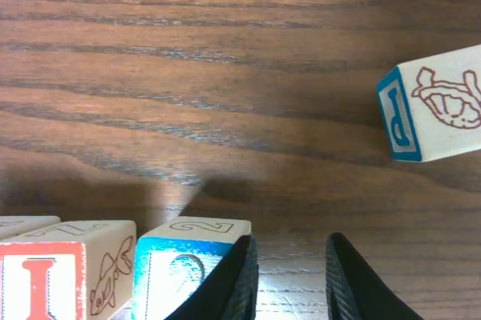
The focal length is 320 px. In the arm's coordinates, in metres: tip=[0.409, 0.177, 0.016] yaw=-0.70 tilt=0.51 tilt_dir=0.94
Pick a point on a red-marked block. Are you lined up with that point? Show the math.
Red-marked block: at (60, 266)
Spot straight below the gripper: (290, 239)
Offset right in the picture ≈ -0.066 m
Offset up in the picture ≈ -0.002 m
Picture right, in the arm's axes = (cos(yaw), sin(yaw)) = (cos(-0.70), sin(-0.70)) = (0.765, -0.644)
Picture up, in the arm's axes = (-sin(yaw), cos(yaw)) = (0.644, 0.765)
Move = offset right × picture right + offset up × picture up = -0.066 × (0.765, -0.644) + (-0.002) × (0.644, 0.765) = (-0.052, 0.041) m
New position = tip + move = (0.409, 0.177) + (-0.052, 0.041) = (0.357, 0.218) m
Distance to move = √((-0.052)² + 0.041²) = 0.066 m
Lined up (within 0.02 m)? 0.066 ≥ 0.02, so no
